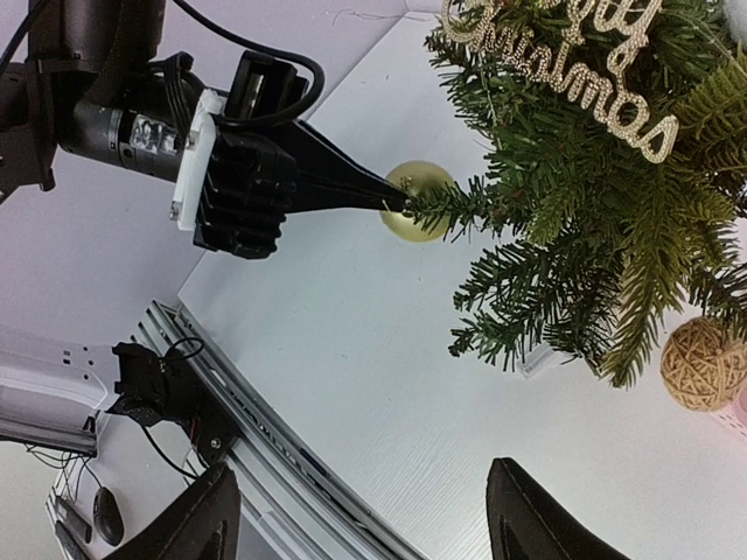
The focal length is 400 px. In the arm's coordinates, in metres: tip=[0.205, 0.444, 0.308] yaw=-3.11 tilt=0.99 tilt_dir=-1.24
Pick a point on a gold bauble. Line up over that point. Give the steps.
Gold bauble: at (413, 228)
Where the gripper would land: (498, 462)
Error right in the image ≈ -0.008 m
Error up in the image ≈ 0.136 m
Image right, in the arm's axes = (cos(yaw), sin(yaw)) = (cos(-3.11), sin(-3.11)) = (-1.000, -0.032)
Image up, in the arm's axes = (-sin(yaw), cos(yaw)) = (0.032, -1.000)
Move = error right × image right + error up × image up = -0.008 × (-1.000, -0.032) + 0.136 × (0.032, -1.000) = (0.012, -0.136) m
New position = tip + move = (0.205, 0.444) + (0.012, -0.136) = (0.217, 0.308) m
Distance to move = √(0.012² + (-0.136)²) = 0.137 m
Lined up before the move (within 0.02 m)? 0.137 ≥ 0.02, so no
